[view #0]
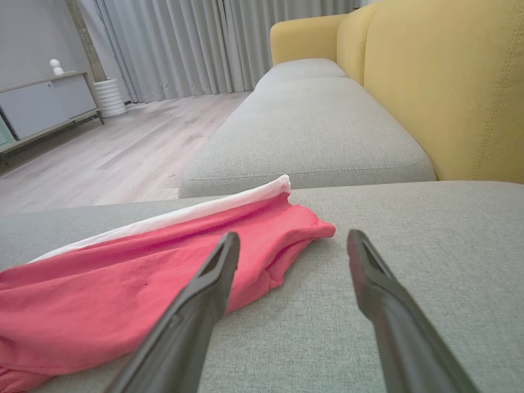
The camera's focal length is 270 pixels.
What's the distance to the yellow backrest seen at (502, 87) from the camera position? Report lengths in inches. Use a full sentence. The yellow backrest seen at (502, 87) lies at roughly 15.2 inches from the camera.
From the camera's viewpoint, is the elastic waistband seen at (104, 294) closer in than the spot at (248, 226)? yes
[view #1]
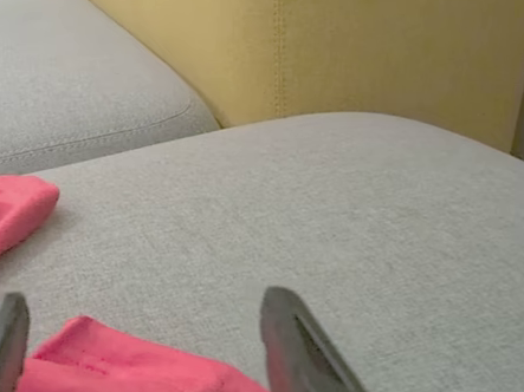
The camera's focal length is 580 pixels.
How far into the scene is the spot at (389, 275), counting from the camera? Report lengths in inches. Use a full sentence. From the lens, the spot at (389, 275) is about 10.8 inches away.
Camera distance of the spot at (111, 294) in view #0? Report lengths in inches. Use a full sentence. The distance between the camera and the spot at (111, 294) in view #0 comes out to 8.4 inches.
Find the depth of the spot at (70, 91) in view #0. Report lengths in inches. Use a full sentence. Seen from the camera, the spot at (70, 91) in view #0 lies at a depth of 97.3 inches.
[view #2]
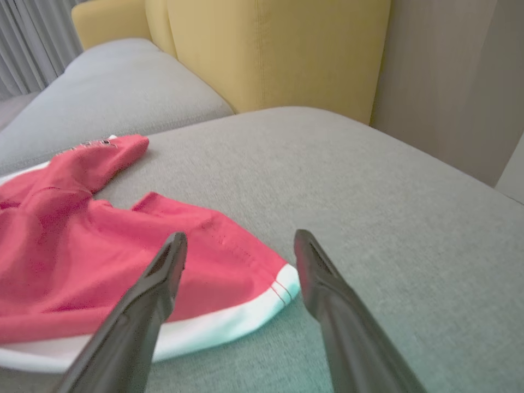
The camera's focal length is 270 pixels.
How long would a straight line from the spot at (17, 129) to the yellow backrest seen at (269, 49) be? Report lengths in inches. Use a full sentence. Taking depth into account, the spot at (17, 129) and the yellow backrest seen at (269, 49) are 21.8 inches apart.
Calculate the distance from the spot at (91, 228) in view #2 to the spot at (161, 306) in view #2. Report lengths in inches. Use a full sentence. Measured point to point, the spot at (91, 228) in view #2 and the spot at (161, 306) in view #2 are 5.6 inches apart.
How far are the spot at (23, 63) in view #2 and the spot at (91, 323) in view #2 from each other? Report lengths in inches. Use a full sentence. The estimated distance from the spot at (91, 323) in view #2 to the spot at (23, 63) in view #2 is 149.5 inches.
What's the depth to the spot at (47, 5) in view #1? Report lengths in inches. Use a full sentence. The spot at (47, 5) in view #1 is at a depth of 42.3 inches.
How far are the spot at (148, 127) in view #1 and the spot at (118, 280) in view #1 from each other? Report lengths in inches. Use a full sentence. The estimated distance from the spot at (118, 280) in view #1 to the spot at (148, 127) in view #1 is 13.7 inches.
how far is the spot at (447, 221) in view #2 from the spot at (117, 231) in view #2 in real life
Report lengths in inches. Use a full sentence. From the spot at (117, 231) in view #2 to the spot at (447, 221) in view #2 it is 9.5 inches.
